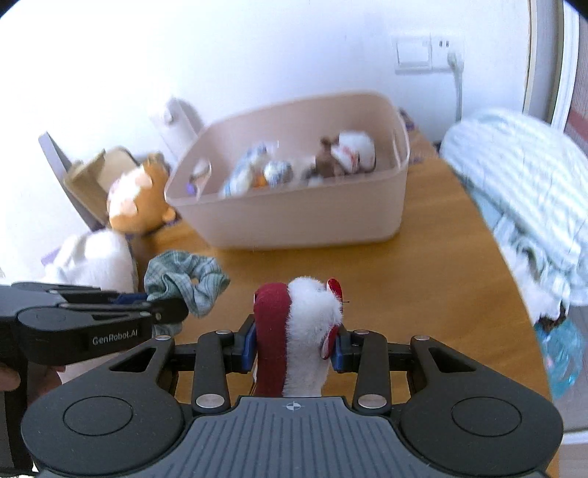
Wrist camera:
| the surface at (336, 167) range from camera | 26.4 cm |
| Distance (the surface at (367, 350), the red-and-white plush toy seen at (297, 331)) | 3.4 cm |
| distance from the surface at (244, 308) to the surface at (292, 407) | 22.6 cm |
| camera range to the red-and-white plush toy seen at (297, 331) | 9.9 cm |
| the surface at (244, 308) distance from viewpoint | 26.6 cm |
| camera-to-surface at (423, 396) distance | 4.9 cm |
